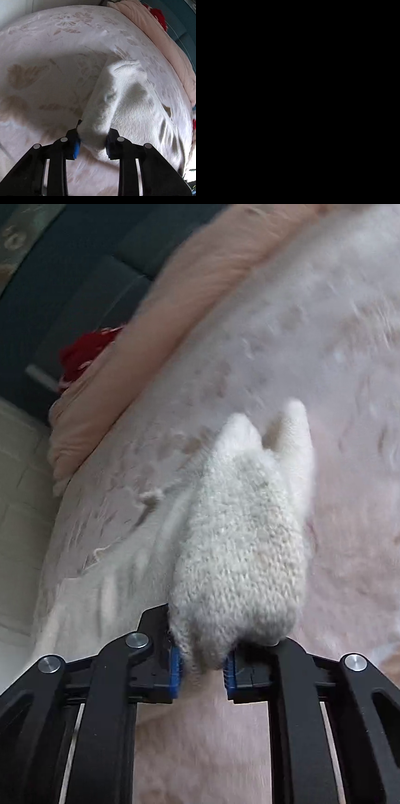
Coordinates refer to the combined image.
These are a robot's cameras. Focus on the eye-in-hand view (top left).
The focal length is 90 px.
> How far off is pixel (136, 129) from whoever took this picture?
Estimated at 18.7 centimeters.
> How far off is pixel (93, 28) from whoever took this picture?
Estimated at 25.7 centimeters.
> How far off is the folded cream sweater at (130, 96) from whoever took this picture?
Estimated at 20.7 centimeters.
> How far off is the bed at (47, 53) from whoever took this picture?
Estimated at 15.7 centimeters.
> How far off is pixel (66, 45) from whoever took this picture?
Estimated at 18.5 centimeters.
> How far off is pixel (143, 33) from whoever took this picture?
Estimated at 55.9 centimeters.
